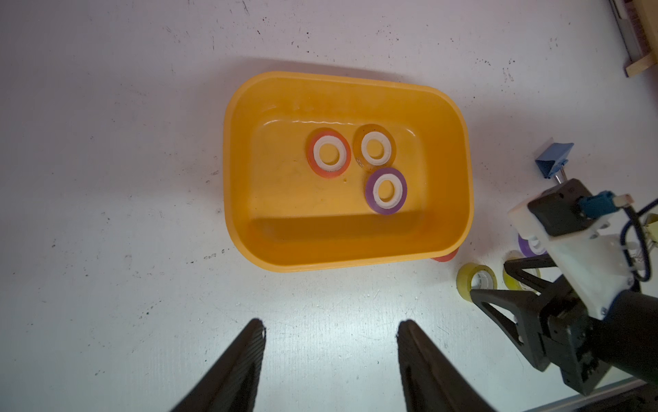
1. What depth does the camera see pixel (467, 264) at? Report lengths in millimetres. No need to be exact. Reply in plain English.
Pixel (467, 264) sits about 309 mm away.
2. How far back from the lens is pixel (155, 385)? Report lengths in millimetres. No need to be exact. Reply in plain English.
Looks like 220 mm.
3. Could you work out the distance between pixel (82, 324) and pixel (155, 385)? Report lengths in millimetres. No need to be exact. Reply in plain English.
The distance is about 84 mm.
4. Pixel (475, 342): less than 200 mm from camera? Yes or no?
No.
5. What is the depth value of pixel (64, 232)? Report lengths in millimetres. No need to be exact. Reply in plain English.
That's 211 mm.
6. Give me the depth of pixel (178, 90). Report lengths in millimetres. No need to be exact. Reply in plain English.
Roughly 243 mm from the viewpoint.
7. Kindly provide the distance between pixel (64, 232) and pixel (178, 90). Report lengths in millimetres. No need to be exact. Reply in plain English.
Estimated: 163 mm.
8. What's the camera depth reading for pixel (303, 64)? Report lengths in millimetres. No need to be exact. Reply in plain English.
The camera is 278 mm from pixel (303, 64).
